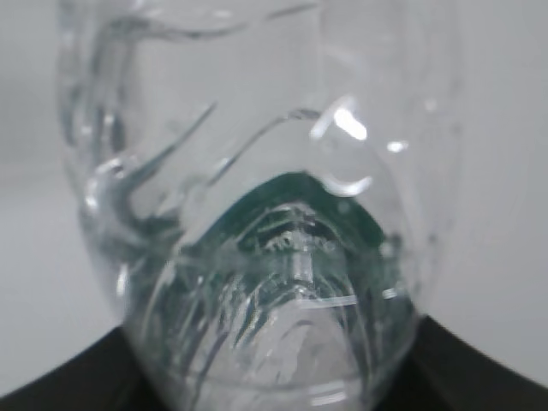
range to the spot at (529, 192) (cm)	32.9
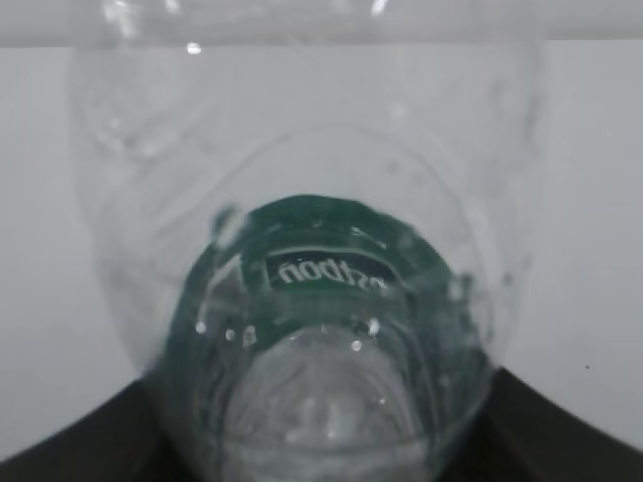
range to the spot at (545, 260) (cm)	19.5
